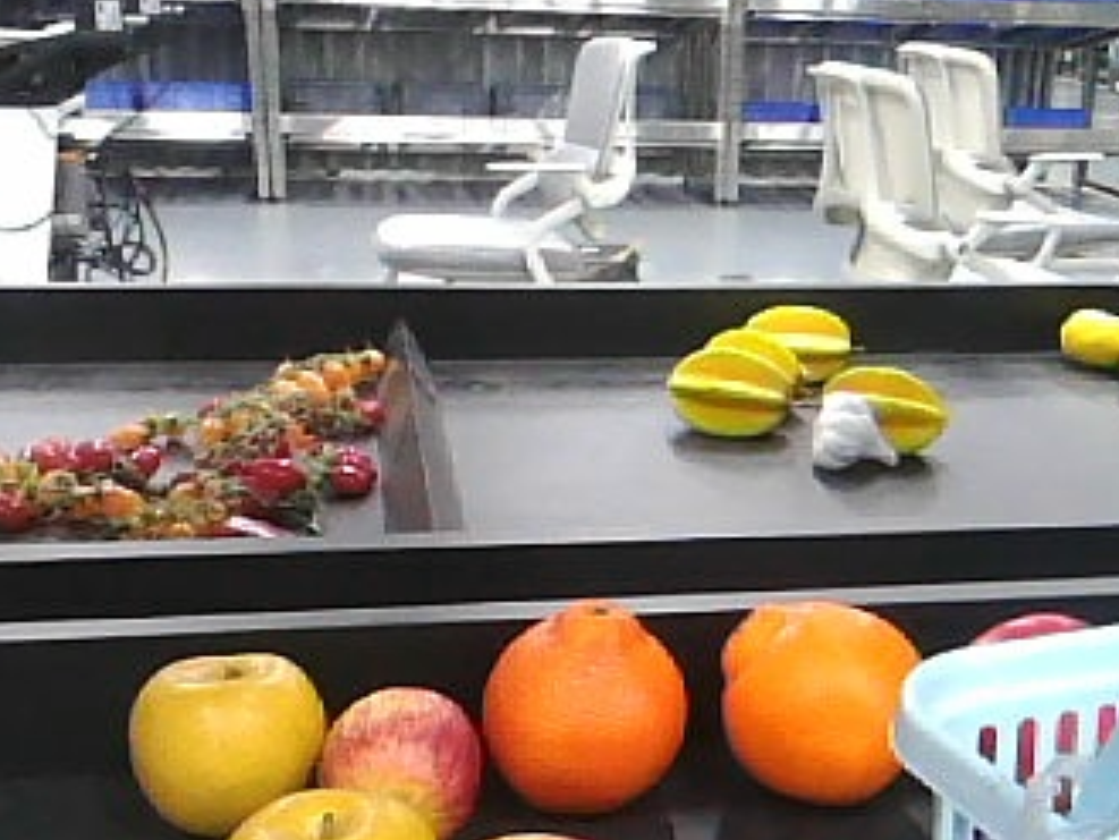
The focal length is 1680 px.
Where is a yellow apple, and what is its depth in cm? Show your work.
Position in the image: (226, 726)
Edges: (130, 744), (321, 744)
Span in pixels = 321 - 130 = 191 px
Real span: about 7.8 cm
Depth = focal length * real span / span in pixels = 1680 * 7.8 / 191 = 68.6 cm
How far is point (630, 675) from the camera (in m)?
0.748
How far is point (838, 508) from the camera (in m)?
1.200
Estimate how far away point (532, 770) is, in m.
0.742
